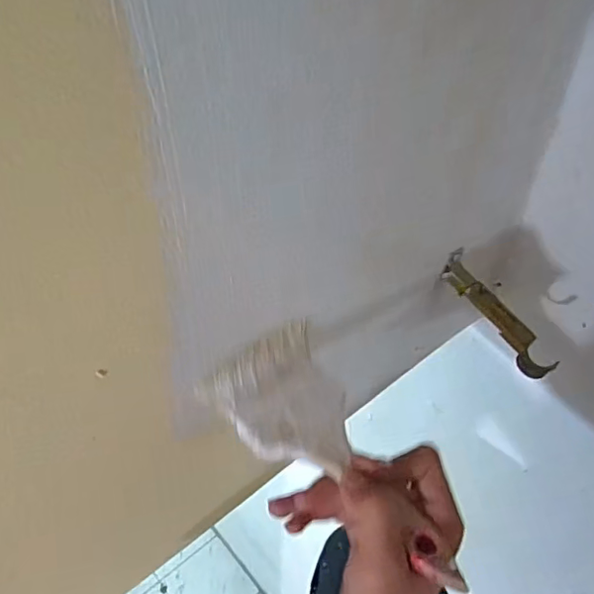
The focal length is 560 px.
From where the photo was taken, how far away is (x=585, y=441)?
2.150ft

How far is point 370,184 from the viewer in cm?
38.3

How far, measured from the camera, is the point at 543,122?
0.49 metres

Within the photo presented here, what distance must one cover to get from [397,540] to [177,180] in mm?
221

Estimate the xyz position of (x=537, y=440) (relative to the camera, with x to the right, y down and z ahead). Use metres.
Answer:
(0.309, 0.184, 0.717)

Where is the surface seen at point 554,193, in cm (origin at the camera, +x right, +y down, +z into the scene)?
(25.1, -10.1, 54.4)

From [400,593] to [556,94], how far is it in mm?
415

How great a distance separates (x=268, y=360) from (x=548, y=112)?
333 mm

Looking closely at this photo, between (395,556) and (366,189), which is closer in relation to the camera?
(395,556)

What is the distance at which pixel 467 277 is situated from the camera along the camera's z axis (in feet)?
1.69

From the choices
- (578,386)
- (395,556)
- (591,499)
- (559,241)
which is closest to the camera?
(395,556)

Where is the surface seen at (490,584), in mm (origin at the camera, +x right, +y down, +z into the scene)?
(335, 498, 965)

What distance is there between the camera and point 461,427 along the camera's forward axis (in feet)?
2.66

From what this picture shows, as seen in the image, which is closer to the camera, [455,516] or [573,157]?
[455,516]

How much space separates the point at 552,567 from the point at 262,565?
1.67 meters

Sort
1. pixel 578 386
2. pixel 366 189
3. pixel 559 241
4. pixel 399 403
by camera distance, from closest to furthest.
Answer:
1. pixel 366 189
2. pixel 559 241
3. pixel 578 386
4. pixel 399 403

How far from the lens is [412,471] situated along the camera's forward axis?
32.8 centimetres

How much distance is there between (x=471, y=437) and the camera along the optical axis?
0.81m

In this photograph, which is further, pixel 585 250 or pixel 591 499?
pixel 591 499

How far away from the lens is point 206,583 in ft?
7.75

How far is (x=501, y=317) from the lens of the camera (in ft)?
1.64

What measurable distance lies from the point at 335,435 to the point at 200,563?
2.37 meters

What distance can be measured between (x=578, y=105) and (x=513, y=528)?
63.6 centimetres
